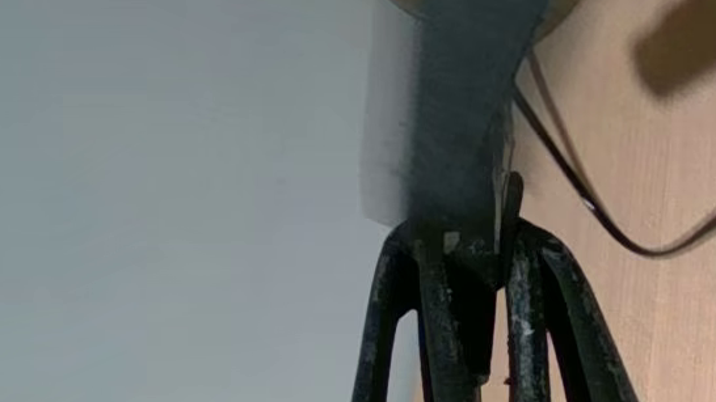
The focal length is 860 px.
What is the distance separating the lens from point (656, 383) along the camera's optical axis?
407 mm

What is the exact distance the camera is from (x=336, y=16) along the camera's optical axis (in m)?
0.58

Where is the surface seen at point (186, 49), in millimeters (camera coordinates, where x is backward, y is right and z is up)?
(-513, -101, 88)

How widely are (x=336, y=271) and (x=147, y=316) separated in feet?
0.42

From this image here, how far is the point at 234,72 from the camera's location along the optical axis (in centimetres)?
52.9

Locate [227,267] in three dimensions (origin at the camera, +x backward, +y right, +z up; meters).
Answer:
(-0.505, -0.078, -0.040)

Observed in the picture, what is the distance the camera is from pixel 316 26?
22.48 inches

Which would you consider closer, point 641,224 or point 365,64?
point 641,224

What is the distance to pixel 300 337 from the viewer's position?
1.721ft

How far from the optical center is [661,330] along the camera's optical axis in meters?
0.42

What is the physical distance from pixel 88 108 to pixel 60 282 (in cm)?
9.7

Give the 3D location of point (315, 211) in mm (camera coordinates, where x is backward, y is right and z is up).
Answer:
(-546, -28, -8)

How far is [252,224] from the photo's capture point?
51.9 cm

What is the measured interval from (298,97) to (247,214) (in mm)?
86

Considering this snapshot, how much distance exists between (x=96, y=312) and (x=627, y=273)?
28.5 centimetres

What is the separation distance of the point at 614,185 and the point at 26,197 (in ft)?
1.04

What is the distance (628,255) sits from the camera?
45.1 centimetres

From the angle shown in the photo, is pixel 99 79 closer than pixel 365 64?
Yes

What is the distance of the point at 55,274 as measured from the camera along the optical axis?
0.45m

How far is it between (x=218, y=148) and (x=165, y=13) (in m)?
0.08
